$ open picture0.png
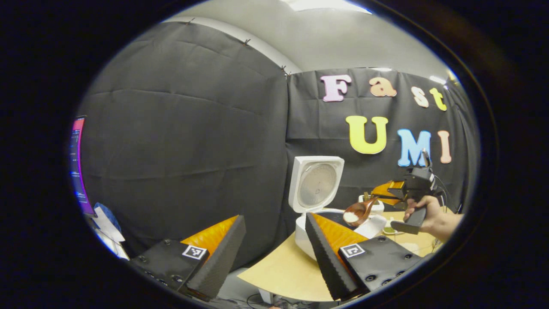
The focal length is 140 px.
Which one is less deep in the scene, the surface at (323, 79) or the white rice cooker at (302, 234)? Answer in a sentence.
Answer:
The white rice cooker at (302, 234) is nearer the lens.
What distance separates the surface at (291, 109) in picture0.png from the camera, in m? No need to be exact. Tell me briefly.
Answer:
About 1.23 m from the camera.
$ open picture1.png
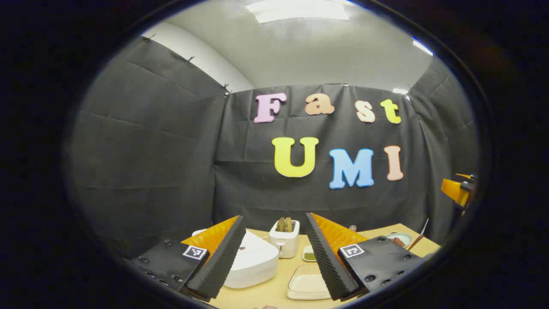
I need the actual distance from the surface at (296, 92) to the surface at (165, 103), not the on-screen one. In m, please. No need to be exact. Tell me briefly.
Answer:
roughly 1.13 m
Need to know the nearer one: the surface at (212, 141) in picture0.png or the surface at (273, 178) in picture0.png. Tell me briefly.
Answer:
the surface at (212, 141) in picture0.png
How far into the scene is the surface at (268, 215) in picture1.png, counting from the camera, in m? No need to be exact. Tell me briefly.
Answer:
Roughly 0.95 m.
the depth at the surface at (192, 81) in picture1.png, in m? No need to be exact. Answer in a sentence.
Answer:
It's 0.86 m away.
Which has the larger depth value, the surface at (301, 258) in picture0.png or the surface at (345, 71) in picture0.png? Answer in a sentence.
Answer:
The surface at (345, 71) in picture0.png lies farther out.
